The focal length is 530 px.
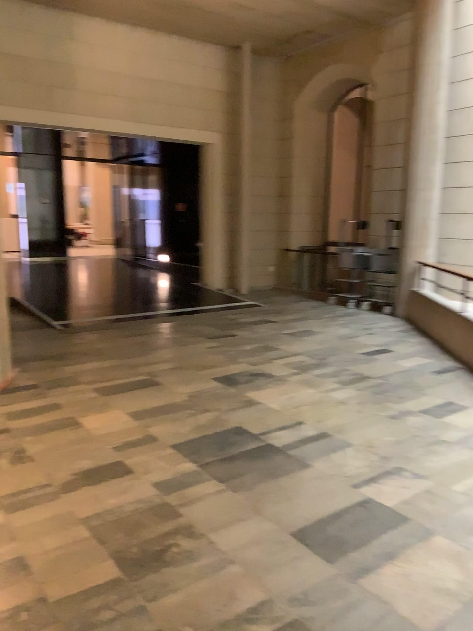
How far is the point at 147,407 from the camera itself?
4.25 metres

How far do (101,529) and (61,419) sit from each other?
1.54m

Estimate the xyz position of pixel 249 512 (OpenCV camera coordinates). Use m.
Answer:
(0.06, 1.04, 2.74)

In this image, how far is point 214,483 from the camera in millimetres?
3045

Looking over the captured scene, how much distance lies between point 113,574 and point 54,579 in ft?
0.81

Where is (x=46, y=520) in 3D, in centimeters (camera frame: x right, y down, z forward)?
(-96, 104, 266)

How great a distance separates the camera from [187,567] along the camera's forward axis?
2309mm

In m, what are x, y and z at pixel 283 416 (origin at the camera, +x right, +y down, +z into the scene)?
(0.35, 0.80, 4.07)

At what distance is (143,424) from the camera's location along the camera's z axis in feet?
12.8

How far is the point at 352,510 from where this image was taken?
2764 mm

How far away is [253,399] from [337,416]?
29.3 inches

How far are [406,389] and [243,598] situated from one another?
3.00 meters

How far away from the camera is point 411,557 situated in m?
2.39

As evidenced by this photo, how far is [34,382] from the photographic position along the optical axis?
187 inches

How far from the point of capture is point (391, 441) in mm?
3627

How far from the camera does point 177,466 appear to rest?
325 centimetres

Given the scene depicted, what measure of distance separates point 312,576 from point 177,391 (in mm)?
2542
